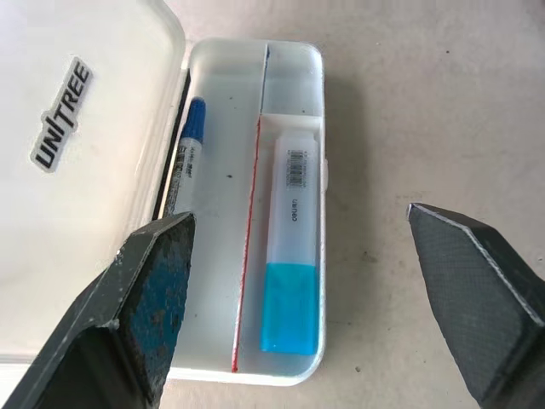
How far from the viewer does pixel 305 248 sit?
15.1 centimetres

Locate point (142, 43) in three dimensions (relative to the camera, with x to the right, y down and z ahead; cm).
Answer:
(-6.9, -8.6, 17.8)

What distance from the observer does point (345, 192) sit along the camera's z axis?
18.2 centimetres

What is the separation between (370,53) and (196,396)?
0.23 meters

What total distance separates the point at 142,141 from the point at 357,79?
14.1 cm

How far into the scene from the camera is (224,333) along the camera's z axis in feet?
0.47

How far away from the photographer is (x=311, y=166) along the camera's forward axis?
174 millimetres

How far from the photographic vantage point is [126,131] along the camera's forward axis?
0.16m

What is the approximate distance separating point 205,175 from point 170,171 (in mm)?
18

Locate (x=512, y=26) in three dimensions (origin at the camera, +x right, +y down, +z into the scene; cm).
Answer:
(17.3, -12.9, 23.9)

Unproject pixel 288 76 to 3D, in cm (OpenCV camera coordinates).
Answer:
(1.0, -8.3, 21.5)

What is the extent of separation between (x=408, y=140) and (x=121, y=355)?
0.19 meters

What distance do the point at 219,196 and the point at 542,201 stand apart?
173mm

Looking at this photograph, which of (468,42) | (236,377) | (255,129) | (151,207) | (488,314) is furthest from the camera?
(468,42)

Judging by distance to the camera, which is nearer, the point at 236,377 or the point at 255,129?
the point at 236,377

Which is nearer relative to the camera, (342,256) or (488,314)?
(488,314)

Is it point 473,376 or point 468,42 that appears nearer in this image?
point 473,376

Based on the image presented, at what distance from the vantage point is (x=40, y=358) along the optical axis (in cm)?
5.4

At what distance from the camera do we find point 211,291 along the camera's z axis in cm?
15.2

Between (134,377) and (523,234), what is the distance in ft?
0.61

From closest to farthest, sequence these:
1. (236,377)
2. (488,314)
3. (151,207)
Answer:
(488,314) → (236,377) → (151,207)

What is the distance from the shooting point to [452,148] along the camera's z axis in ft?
0.64

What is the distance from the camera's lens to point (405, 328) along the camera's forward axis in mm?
148
